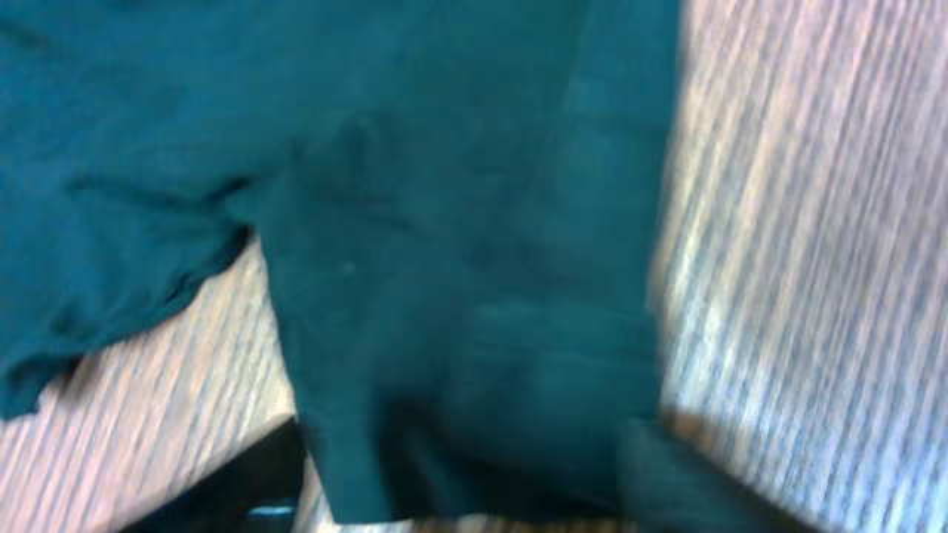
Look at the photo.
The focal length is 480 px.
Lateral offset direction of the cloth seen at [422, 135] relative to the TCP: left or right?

It's left for the cloth seen at [422, 135].

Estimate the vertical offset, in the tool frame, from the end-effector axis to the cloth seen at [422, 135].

Estimate: 49 mm up.

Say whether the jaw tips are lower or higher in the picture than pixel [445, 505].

In the picture, the jaw tips appear higher than pixel [445, 505].

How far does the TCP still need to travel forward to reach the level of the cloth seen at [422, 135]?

That'd be 60 mm.

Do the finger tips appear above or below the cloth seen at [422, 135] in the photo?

The finger tips appear below the cloth seen at [422, 135] in the photo.

